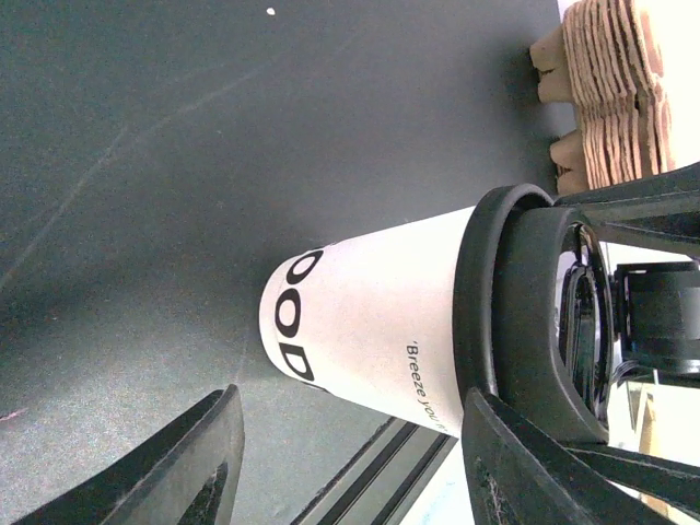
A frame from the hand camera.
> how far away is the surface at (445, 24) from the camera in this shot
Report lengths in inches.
12.7 in
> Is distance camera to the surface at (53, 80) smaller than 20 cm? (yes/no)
Yes
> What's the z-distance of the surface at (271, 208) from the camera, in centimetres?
19.6 cm
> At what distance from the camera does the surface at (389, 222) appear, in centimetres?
26.0 cm
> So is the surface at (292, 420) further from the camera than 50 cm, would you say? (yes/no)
No
